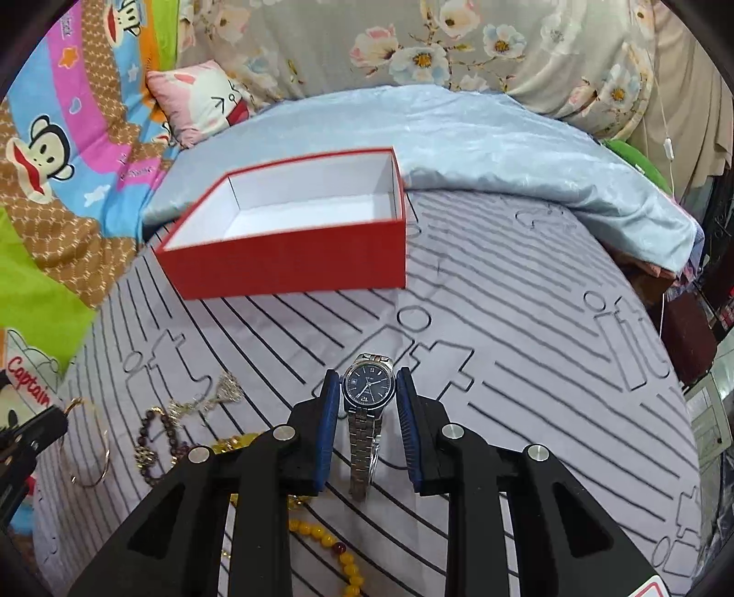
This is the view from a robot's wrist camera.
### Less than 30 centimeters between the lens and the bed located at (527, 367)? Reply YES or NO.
YES

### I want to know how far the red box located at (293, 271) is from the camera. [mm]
Roughly 225 millimeters from the viewpoint.

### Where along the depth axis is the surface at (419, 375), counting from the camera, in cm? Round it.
The camera is 18 centimeters from the surface at (419, 375).

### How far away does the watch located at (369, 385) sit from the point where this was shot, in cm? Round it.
Looks like 12 centimeters.

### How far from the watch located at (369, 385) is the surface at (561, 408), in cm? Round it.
Close to 14 centimeters.

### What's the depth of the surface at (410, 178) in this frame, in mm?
340 millimeters from the camera.

